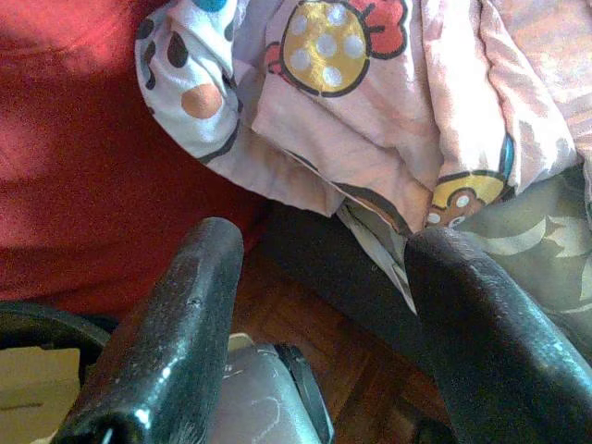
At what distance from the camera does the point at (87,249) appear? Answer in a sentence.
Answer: Looking through the camera, the point at (87,249) is about 34.1 cm away.
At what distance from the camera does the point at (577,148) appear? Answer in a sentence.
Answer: Looking through the camera, the point at (577,148) is about 25.6 cm away.
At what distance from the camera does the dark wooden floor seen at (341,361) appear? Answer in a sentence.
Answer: Looking through the camera, the dark wooden floor seen at (341,361) is about 59.9 cm away.
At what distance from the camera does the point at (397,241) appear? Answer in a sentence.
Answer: Looking through the camera, the point at (397,241) is about 36.9 cm away.
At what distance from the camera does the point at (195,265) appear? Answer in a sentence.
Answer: Looking through the camera, the point at (195,265) is about 7.2 cm away.
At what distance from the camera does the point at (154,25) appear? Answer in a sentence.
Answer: Looking through the camera, the point at (154,25) is about 25.3 cm away.
